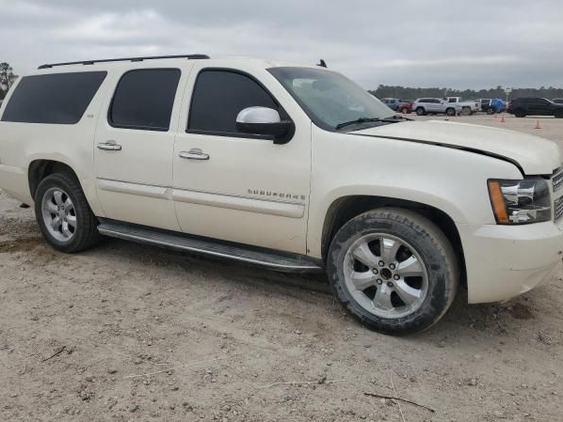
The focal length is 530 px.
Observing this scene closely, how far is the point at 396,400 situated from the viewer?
9.31ft

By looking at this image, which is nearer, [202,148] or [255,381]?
[255,381]

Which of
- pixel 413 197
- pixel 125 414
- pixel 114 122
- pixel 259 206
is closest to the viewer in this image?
pixel 125 414

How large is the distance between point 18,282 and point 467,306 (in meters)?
3.66

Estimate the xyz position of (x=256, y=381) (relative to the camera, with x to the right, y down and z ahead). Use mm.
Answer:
(-140, 958, 3002)

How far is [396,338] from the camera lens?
11.6 feet

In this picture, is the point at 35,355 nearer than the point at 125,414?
No

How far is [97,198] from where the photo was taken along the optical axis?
16.0ft

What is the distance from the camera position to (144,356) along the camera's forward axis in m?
3.27

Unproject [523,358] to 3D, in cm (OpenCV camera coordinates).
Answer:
(148, 90, 327)

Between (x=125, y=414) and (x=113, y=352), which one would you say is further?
(x=113, y=352)

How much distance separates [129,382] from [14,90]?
3.98 m

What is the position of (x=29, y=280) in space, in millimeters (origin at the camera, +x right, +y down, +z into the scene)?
(-2155, 596, 4556)

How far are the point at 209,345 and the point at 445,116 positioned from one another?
42082 millimetres

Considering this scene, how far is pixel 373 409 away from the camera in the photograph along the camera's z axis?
276 cm

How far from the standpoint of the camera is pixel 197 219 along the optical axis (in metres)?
4.26

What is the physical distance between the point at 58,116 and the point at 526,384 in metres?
4.51

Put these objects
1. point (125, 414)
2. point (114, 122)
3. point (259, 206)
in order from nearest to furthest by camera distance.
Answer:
point (125, 414) < point (259, 206) < point (114, 122)

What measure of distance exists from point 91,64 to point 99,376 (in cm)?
321

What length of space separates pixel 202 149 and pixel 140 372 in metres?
1.73

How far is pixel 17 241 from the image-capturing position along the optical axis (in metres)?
5.71

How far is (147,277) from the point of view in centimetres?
464

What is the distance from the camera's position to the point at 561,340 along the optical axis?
3472 millimetres
